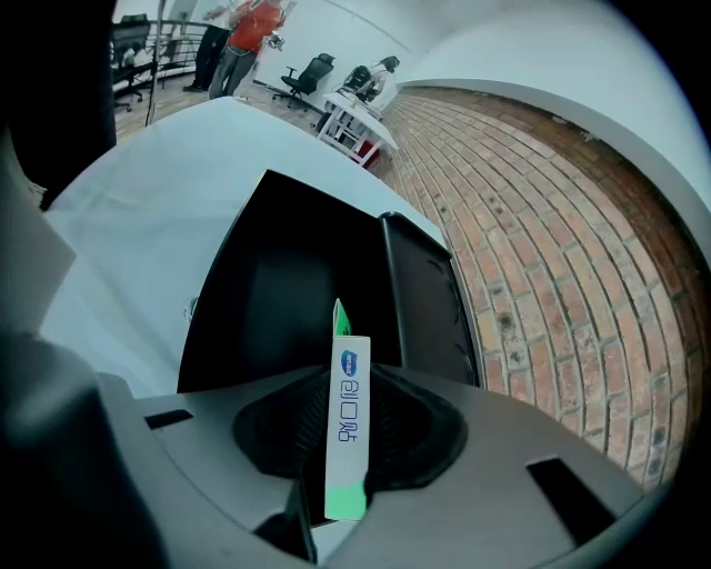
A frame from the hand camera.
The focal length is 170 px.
Prompt: What's the camera depth reading for the spot at x=478, y=182, in metres? Digits only.
Response: 0.522

Prompt: Measure the spot at x=409, y=143 to the spot at x=478, y=182, straight line. I need it in metres. Digits only.
Response: 0.889

Prompt: So how far away from us is the spot at x=413, y=195 in this picture, in metres? Digits only.
Response: 0.849

Prompt: The spot at x=443, y=175 vs the spot at x=386, y=157, which is nearer the lens?
Response: spot at x=443, y=175

Prompt: Measure the spot at x=467, y=260 to the spot at x=386, y=157, straight line. I need it in metres. Digits only.
Response: 1.386

Prompt: What depth would a depth sensor at the camera report for the spot at x=467, y=260, in metres? Digits only.
Response: 0.499

Prompt: How far apart, point to point, are the spot at x=472, y=265 and the spot at x=443, y=175, in metres? Digits only.
Response: 0.526

Prompt: depth from camera for the spot at x=472, y=265
I need it in metres. Digits only.
Response: 0.478

